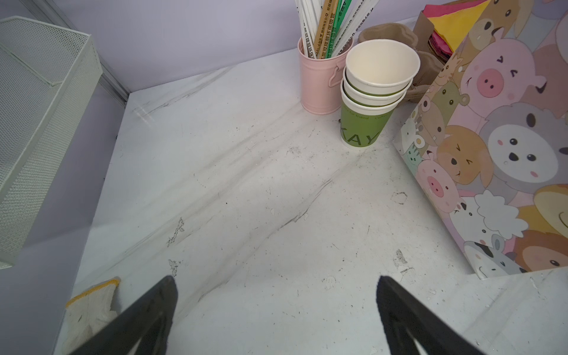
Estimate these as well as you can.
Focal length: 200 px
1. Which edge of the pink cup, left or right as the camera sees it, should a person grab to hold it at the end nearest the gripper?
left
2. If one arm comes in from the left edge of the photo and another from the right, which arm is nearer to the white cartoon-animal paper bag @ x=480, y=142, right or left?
right
